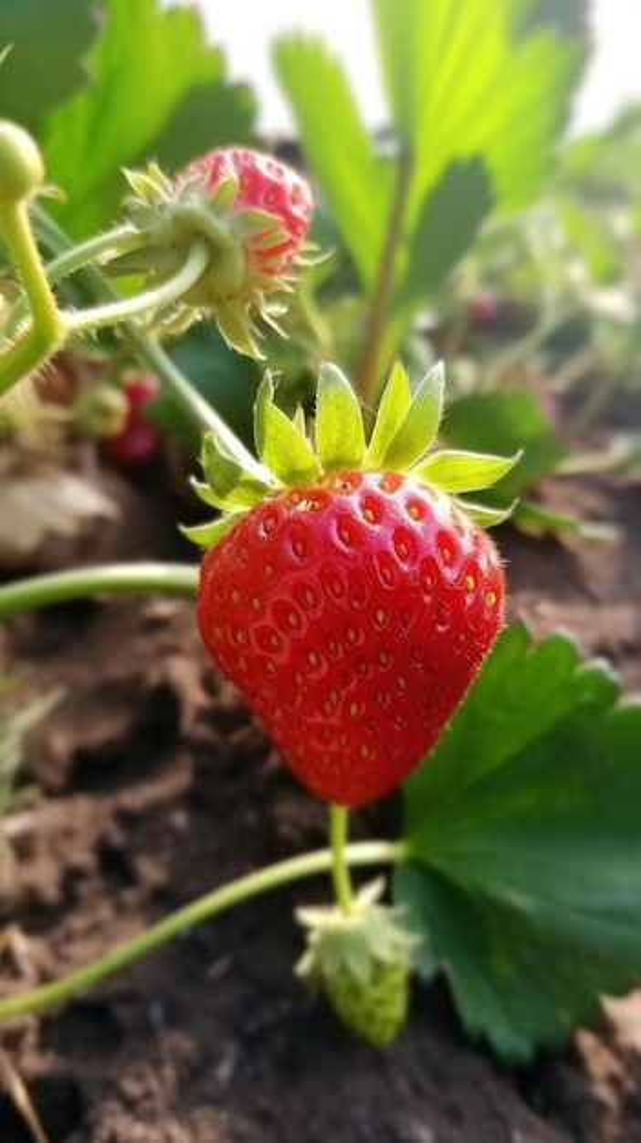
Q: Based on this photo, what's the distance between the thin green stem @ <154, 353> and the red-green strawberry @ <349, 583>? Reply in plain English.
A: Close to 4.5 centimeters.
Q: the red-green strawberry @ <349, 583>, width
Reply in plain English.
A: The red-green strawberry @ <349, 583>: about 3.2 centimeters.
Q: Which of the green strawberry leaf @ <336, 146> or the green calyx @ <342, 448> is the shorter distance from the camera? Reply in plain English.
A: The green calyx is in front.
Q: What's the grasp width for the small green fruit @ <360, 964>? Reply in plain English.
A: Somewhere near 1.5 centimeters.
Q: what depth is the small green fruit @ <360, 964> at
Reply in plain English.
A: Close to 26.3 centimeters.
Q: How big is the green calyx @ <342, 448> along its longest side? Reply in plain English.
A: It measures roughly 3.3 centimeters.
